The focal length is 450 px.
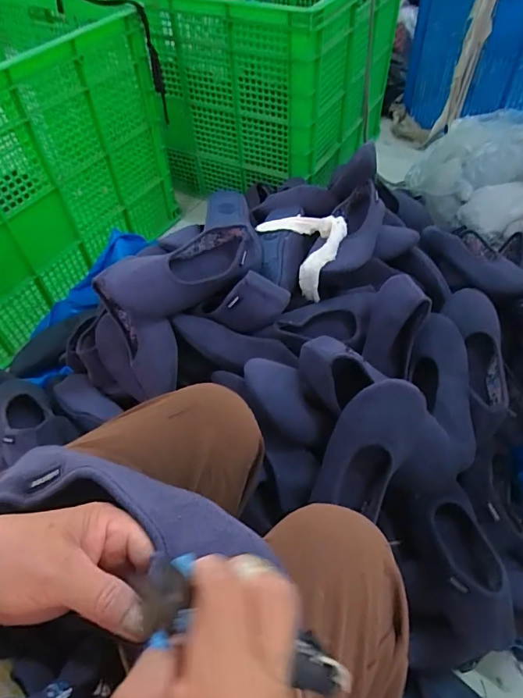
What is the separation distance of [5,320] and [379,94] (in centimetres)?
130.7

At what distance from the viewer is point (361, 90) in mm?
1320

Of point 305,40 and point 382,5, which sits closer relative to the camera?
point 305,40

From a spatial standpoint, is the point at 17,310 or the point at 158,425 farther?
the point at 17,310

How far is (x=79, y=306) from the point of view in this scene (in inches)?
41.97

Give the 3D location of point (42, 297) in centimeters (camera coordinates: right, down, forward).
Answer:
(-53.5, -12.5, 108.8)

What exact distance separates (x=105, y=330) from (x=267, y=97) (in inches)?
31.01

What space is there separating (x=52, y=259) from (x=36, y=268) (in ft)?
0.146

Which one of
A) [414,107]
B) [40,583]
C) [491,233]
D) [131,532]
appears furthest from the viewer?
[414,107]

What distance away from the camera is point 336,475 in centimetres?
54.5

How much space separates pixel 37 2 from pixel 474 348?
137.8 centimetres

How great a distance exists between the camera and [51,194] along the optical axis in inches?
39.04

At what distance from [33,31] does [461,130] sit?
1233 mm

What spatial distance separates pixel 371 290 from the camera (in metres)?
0.788

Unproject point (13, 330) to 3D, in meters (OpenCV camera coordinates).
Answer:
(-0.583, -0.043, 1.047)

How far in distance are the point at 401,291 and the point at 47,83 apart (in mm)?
792

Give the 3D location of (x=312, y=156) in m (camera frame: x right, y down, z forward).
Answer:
(0.139, -0.523, 1.210)

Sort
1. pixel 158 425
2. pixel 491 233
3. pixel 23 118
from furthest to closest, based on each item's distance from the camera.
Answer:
pixel 491 233 > pixel 23 118 > pixel 158 425

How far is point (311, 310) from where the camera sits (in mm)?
747

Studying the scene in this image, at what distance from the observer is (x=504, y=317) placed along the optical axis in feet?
2.724

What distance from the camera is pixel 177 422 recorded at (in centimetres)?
41.1

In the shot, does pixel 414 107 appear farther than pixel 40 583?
Yes

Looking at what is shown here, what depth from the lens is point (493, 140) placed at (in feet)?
3.961
